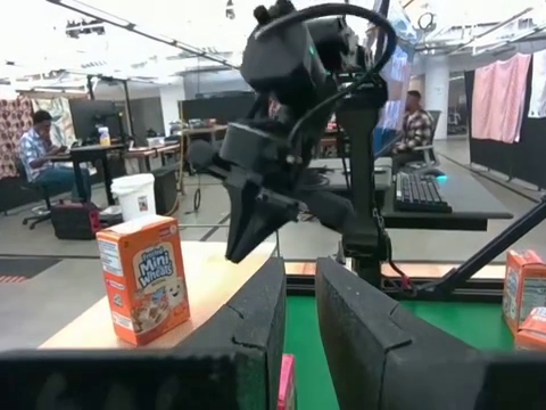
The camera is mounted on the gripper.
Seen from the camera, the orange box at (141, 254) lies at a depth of 372 millimetres.
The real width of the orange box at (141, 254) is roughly 82 millimetres.
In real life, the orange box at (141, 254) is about 129 millimetres long.
